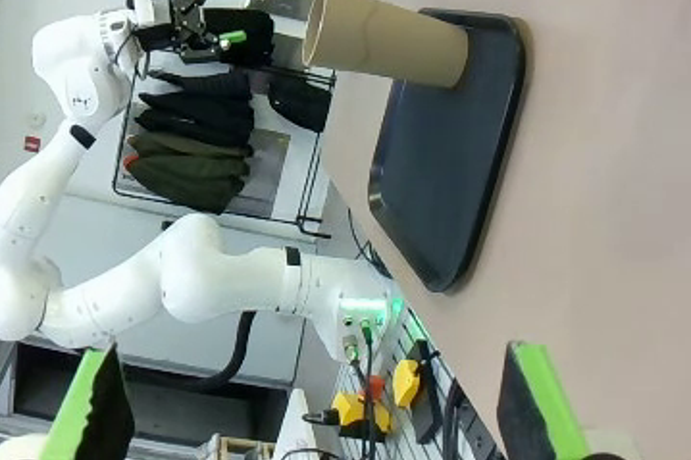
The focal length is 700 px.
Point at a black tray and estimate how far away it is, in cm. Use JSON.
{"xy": [443, 139], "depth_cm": 71.7}
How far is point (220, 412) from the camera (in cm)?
521.1
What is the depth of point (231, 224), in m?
4.666
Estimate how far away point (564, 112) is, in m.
0.495
